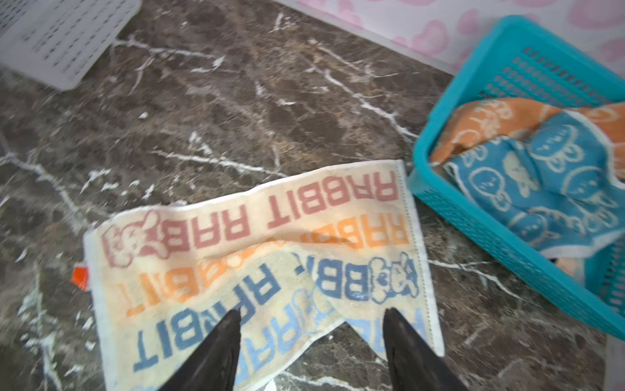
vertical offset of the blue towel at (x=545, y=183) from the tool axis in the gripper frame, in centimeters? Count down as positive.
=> +3.6
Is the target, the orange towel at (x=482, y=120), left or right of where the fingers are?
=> right
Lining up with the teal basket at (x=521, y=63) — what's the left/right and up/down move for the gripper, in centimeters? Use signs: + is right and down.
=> (+29.6, -10.5)
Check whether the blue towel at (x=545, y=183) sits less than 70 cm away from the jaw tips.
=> yep
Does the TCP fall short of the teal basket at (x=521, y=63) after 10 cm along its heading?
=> yep
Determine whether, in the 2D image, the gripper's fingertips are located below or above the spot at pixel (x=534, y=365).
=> above
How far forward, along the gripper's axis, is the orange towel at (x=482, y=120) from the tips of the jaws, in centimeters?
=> 26.3
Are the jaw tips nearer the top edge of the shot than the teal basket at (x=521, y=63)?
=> nope
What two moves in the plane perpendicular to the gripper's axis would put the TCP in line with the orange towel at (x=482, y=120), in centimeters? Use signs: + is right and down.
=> (+25.1, -3.7)
